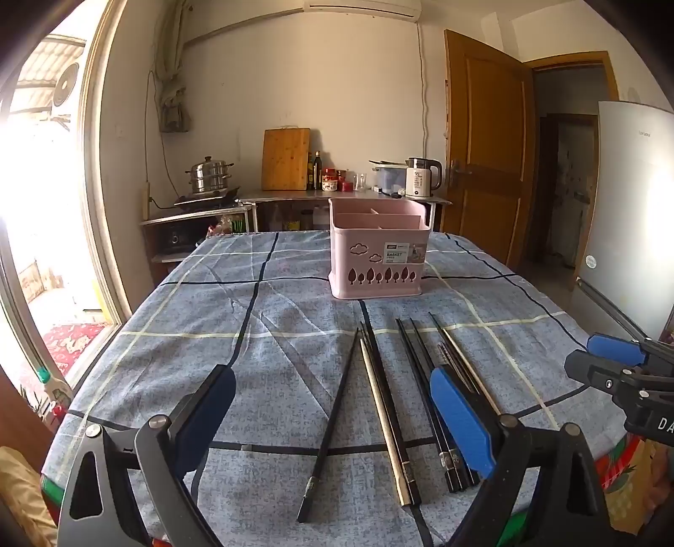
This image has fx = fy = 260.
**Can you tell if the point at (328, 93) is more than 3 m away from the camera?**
No

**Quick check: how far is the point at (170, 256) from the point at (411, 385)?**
Approximately 1.608 m

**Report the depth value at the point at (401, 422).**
Approximately 0.205 m

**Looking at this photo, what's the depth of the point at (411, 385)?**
Approximately 0.245 m

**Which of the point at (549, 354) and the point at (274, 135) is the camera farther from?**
The point at (274, 135)

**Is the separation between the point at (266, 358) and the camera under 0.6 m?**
Yes

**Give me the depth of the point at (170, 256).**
Approximately 1.371 m

